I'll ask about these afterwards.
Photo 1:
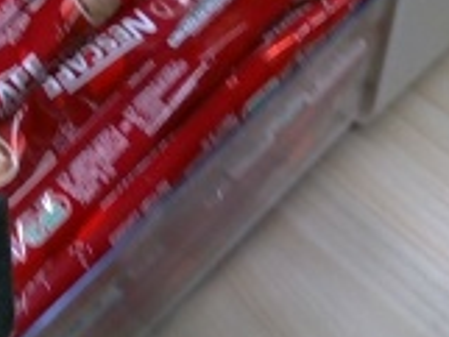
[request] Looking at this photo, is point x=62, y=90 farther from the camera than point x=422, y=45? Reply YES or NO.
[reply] NO
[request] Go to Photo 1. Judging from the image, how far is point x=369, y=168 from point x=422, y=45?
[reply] Approximately 47 mm.
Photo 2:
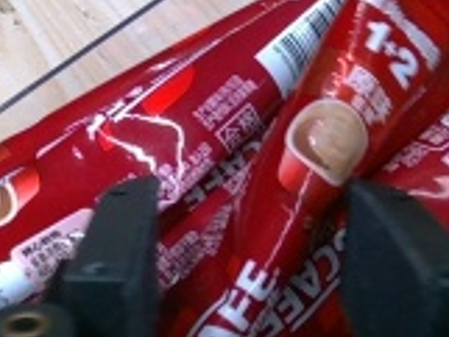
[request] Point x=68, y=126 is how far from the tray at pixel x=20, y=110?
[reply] Roughly 90 mm.
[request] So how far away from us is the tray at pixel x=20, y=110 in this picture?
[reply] Roughly 202 mm.
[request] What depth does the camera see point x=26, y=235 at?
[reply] 105 mm or so.
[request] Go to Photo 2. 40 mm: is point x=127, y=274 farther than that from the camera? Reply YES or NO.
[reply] YES
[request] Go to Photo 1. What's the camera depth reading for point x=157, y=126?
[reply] 154 mm, roughly.
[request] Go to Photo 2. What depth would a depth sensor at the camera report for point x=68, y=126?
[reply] About 120 mm from the camera.
